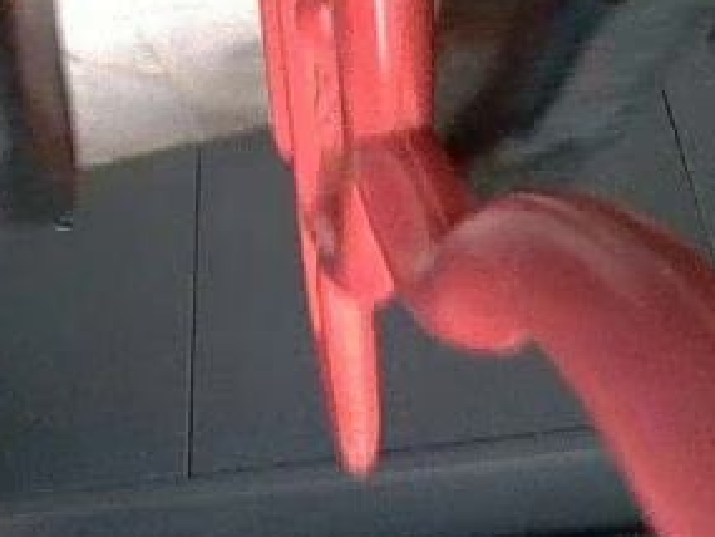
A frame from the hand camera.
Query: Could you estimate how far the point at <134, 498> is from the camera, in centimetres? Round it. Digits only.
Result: 73
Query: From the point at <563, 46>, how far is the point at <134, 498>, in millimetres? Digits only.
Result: 706
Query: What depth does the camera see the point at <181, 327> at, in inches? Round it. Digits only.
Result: 32
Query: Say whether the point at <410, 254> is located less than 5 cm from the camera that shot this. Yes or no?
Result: no
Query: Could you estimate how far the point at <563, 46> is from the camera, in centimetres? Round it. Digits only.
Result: 8
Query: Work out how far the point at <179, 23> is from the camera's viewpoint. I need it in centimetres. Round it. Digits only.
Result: 102
